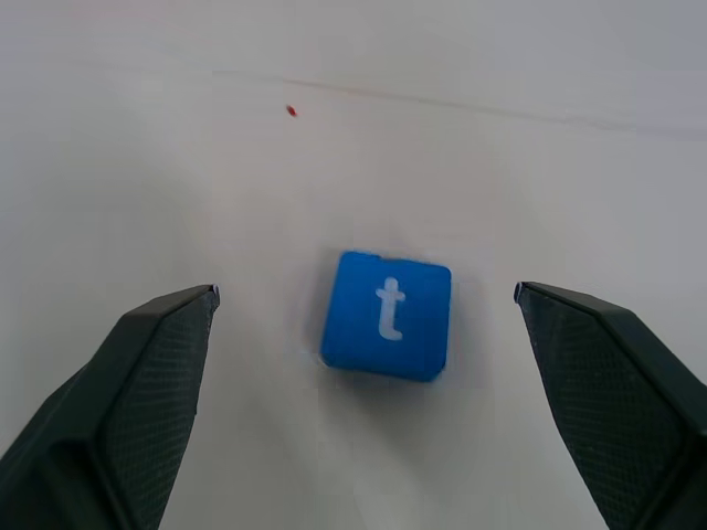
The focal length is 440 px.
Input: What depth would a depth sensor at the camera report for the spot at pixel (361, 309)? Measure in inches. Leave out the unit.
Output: 4.5
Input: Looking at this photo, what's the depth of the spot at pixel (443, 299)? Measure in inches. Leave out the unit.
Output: 4.6
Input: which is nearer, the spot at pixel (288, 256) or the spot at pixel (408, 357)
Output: spot at pixel (408, 357)
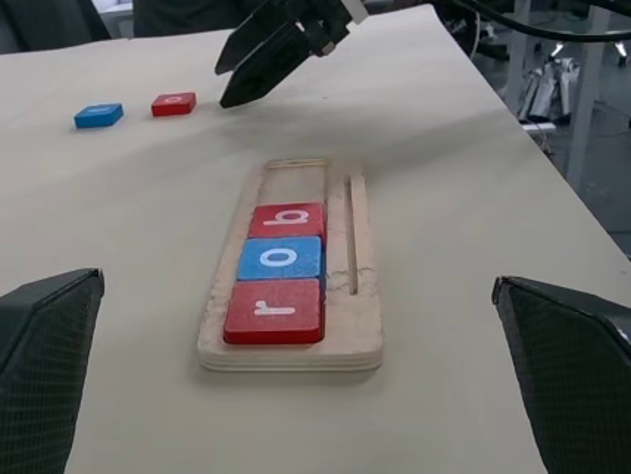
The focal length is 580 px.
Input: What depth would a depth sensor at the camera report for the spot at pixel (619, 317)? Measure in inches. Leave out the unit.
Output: 3.0
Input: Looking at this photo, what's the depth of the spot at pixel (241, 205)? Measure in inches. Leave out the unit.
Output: 10.6
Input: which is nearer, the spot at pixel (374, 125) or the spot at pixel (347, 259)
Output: spot at pixel (347, 259)
